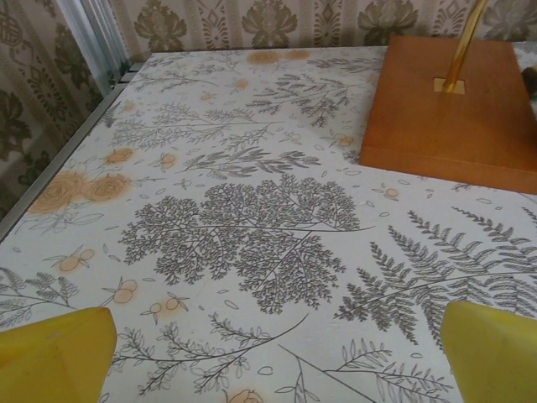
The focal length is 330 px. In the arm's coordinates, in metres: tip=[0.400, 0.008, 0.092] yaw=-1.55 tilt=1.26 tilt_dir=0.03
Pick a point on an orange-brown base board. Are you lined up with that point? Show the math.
Orange-brown base board: pixel (445, 101)
Spot straight below the gripper: (287, 398)
Gap right in the image ≈ 0.141 m
Gap up in the image ≈ 0.205 m
Image right, in the arm's axes = (cos(yaw), sin(yaw)) = (cos(-1.55), sin(-1.55)) = (0.021, -1.000)
Image up, in the arm's axes = (-sin(yaw), cos(yaw)) = (1.000, 0.021)
Move = gap right × image right + gap up × image up = 0.141 × (0.021, -1.000) + 0.205 × (1.000, 0.021) = (0.208, -0.137) m
Goal = tip + move = (0.400, 0.008) + (0.208, -0.137) = (0.608, -0.129) m
Length of the move = √(0.208² + (-0.137)²) = 0.249 m
Lined up (within 0.02 m)? 0.249 ≥ 0.02, so no
